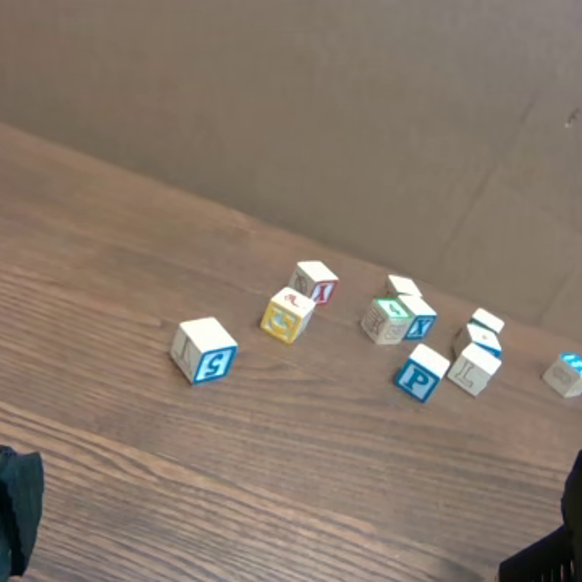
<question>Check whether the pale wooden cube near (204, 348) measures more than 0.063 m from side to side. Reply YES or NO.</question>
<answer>NO.</answer>
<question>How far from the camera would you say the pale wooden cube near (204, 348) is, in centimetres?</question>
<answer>34.2</answer>
